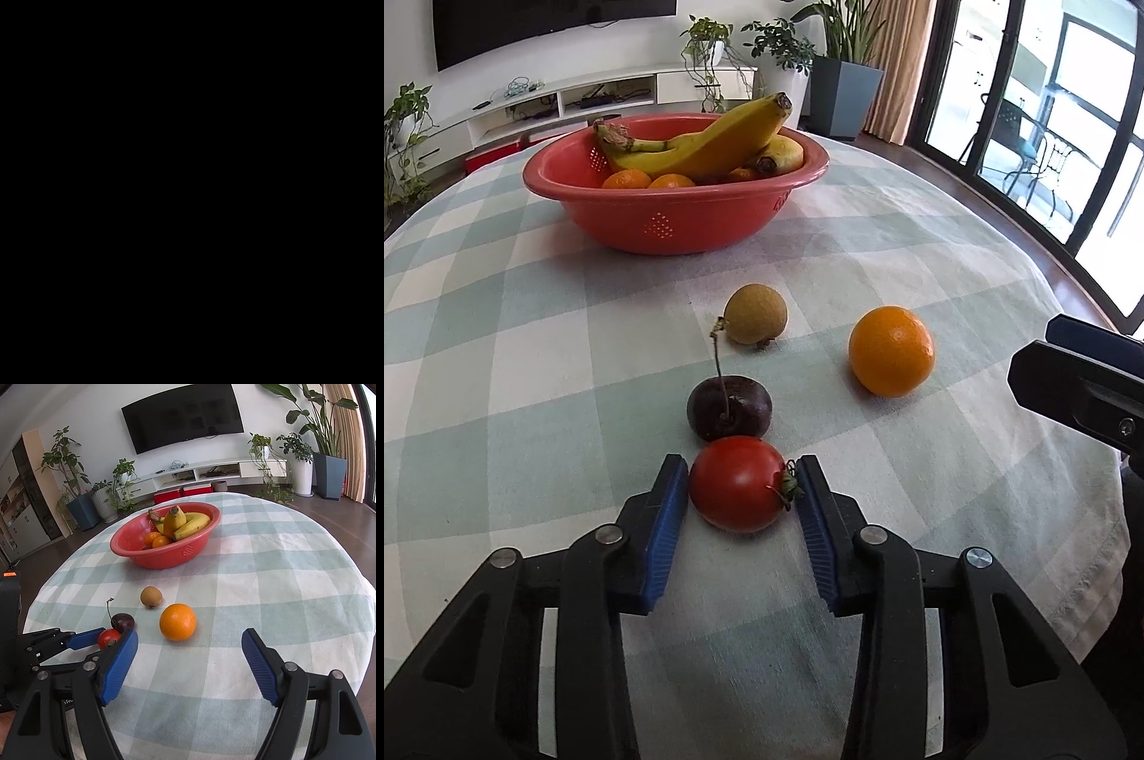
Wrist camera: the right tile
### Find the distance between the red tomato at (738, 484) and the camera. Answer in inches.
4.0 inches

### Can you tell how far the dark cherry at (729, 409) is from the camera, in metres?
0.122 metres

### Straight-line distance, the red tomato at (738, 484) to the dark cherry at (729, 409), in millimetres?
29 millimetres

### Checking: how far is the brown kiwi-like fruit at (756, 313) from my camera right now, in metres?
0.152 metres

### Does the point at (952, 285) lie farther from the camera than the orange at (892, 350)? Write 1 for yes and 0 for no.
1

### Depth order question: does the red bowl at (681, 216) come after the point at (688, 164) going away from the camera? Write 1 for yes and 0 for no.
0

